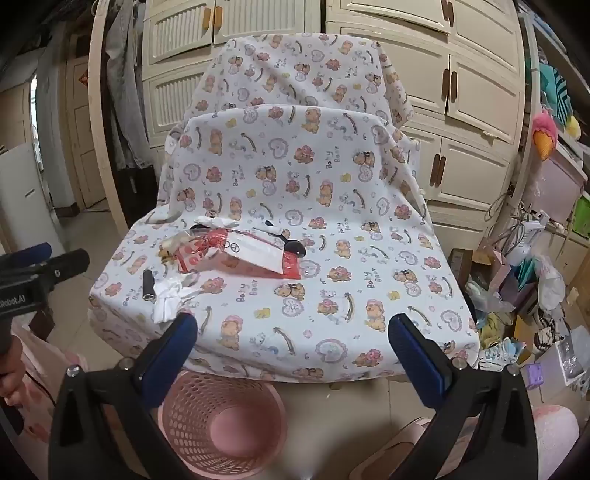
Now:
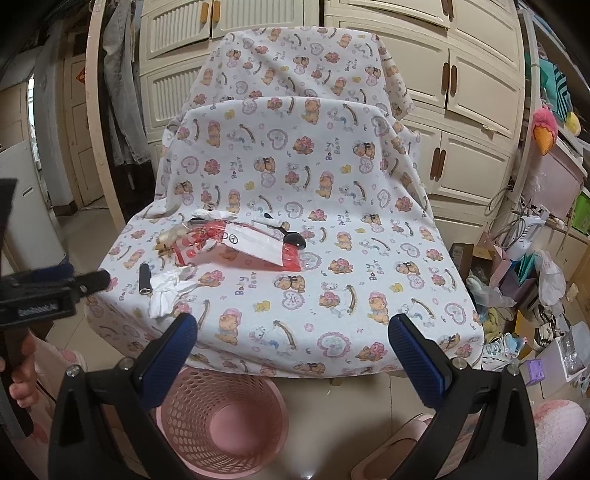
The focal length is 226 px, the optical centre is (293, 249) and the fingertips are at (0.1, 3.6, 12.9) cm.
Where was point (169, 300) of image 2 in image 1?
[172, 306]
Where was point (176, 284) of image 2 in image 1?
[179, 291]
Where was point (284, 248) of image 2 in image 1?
[284, 256]
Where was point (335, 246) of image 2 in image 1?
[334, 254]
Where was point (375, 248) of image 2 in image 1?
[373, 256]
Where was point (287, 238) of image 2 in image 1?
[287, 246]
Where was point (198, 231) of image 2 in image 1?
[200, 239]
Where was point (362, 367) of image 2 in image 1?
[359, 372]
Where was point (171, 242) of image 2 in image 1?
[174, 249]
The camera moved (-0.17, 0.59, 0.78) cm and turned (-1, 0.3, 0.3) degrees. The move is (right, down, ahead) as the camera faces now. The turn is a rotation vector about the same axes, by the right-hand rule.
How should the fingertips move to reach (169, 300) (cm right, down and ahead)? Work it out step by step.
In image 1: (172, 306)
Lens distortion: too large to triangulate
Depth by eye: about 22.5 cm
Right of the camera: about -14.1 cm
Down from the camera: about 5.8 cm
From the fingertips = (right, down, depth) - fingertips = (-14.1, 5.8, 22.5) - (0.1, 3.6, 12.9) = (-14.2, 2.2, 9.6) cm
Between the fingers? no
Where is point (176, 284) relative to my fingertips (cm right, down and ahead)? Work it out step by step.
In image 1: (179, 291)
Lens distortion: too large to triangulate
Depth by eye: about 24.3 cm
Right of the camera: about -14.0 cm
Down from the camera: about 4.2 cm
From the fingertips = (right, down, depth) - fingertips = (-14.0, 4.2, 24.3) - (0.1, 3.6, 12.9) = (-14.1, 0.6, 11.4) cm
Between the fingers? no
